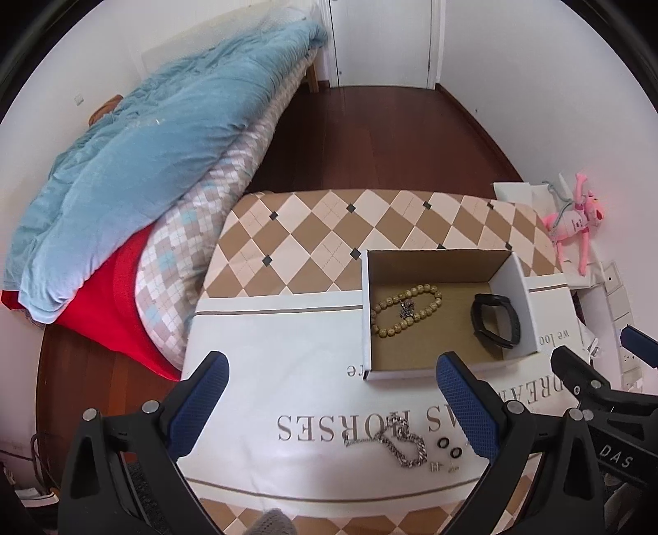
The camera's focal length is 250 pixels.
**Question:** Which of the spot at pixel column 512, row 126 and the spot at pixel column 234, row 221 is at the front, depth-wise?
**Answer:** the spot at pixel column 234, row 221

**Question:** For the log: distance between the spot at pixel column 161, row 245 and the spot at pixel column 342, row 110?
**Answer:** about 162.6 centimetres

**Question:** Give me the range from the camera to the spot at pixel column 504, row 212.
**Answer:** about 35.2 centimetres

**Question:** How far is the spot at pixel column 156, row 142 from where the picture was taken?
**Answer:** about 31.0 centimetres

